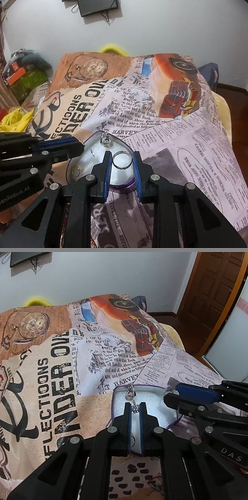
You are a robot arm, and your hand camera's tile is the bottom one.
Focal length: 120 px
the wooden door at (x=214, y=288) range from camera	952 mm
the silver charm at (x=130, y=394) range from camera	167 mm
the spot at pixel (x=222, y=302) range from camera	960 mm
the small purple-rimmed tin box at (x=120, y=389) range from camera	168 mm
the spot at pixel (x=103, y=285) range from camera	1009 mm
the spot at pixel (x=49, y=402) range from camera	164 mm
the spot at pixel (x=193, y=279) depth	1175 mm
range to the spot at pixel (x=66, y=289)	855 mm
